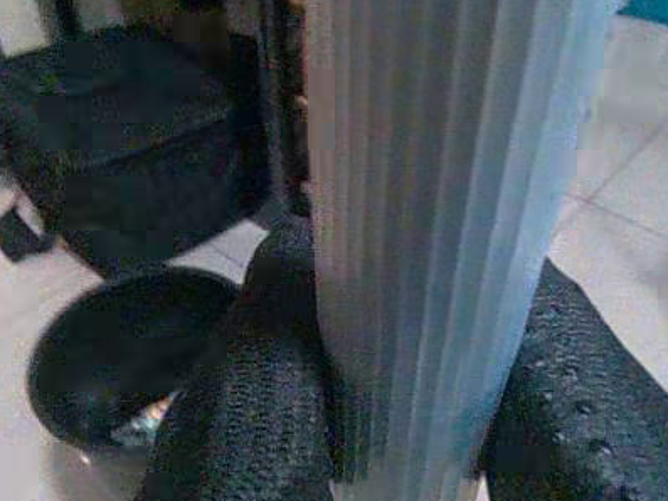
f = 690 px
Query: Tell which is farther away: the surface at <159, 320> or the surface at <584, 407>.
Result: The surface at <159, 320>.
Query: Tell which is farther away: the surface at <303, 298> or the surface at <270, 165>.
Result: The surface at <270, 165>.
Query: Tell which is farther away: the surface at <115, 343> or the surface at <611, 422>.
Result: The surface at <115, 343>.
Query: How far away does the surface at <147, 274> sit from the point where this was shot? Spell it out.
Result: Eighty-three centimetres.
